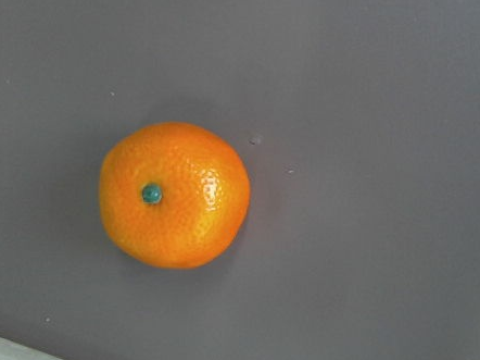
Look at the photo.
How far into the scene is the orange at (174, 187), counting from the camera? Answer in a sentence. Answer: The orange at (174, 187) appears at a camera distance of 226 millimeters.
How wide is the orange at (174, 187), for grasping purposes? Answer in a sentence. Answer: Measured across, the orange at (174, 187) comes to 70 millimeters.
